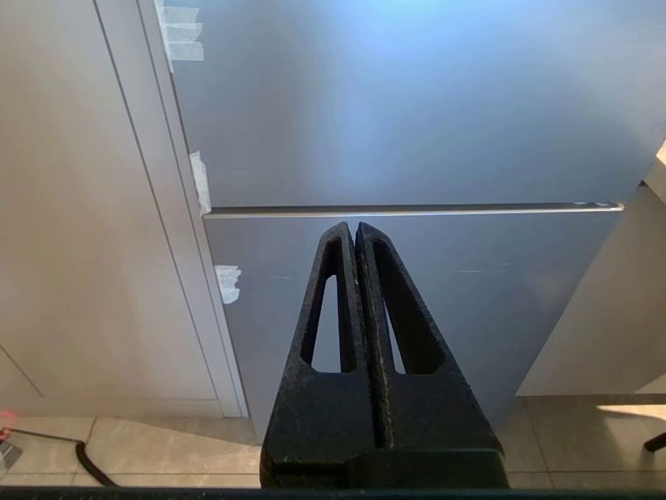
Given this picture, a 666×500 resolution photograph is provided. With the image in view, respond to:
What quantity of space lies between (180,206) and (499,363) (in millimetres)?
710

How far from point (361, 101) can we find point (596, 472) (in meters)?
1.170

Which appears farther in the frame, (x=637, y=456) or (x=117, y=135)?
(x=637, y=456)

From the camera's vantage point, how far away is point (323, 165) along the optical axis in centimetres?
60.8

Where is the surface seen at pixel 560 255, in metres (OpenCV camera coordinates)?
(0.367, 0.009, 0.746)

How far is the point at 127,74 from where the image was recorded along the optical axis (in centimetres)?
59.8

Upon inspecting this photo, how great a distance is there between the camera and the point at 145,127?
0.652m

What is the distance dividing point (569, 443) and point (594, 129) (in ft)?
3.185

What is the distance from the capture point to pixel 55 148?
0.668 m

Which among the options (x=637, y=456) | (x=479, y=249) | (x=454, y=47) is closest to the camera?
(x=454, y=47)

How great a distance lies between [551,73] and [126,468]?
128.4 cm

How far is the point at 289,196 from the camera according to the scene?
0.638 metres

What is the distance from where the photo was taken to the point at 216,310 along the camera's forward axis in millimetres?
937

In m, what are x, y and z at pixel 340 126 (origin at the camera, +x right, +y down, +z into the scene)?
(0.008, -0.155, 0.567)

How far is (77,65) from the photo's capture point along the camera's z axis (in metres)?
0.587

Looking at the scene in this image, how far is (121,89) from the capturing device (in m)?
0.612

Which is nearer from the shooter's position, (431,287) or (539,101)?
(539,101)

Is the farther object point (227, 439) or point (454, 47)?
point (227, 439)

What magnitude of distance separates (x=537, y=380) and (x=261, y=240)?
875 millimetres

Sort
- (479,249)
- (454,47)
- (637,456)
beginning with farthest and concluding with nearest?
(637,456) > (479,249) > (454,47)

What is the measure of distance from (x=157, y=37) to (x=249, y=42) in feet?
0.524

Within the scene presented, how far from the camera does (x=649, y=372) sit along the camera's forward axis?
1165mm

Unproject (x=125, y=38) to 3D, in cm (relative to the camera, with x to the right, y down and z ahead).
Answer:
(-26.6, -27.0, 56.7)
